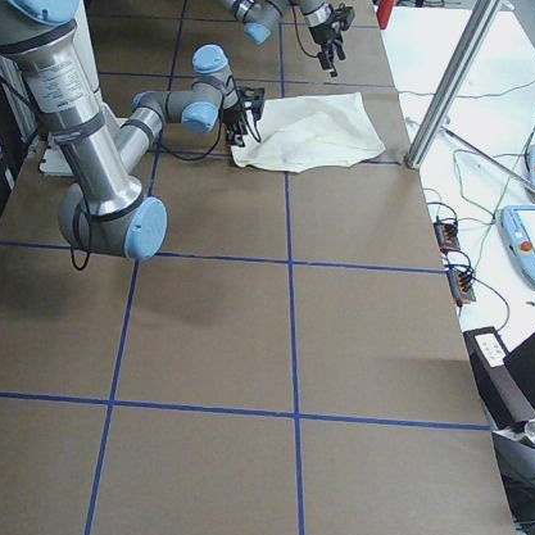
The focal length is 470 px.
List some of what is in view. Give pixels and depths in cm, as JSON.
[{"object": "aluminium frame post", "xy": [453, 80], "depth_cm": 119.0}]
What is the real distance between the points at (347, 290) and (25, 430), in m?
0.81
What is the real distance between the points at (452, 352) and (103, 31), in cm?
167.5
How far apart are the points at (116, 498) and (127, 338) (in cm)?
34.2
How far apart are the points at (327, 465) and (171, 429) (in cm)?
32.4
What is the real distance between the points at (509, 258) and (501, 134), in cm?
58.6
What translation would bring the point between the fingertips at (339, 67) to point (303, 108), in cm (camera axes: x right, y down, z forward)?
-11.0, 12.2, 3.7
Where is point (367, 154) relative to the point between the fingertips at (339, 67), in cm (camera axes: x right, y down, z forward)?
6.2, 30.7, -8.8
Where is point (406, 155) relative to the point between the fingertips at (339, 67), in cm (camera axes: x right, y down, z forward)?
17.0, 31.7, -11.2
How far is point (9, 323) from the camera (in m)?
1.13
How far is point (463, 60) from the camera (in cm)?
114.3
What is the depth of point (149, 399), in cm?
102.3
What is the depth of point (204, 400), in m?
1.02
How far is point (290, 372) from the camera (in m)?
1.06
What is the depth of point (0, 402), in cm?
101.7
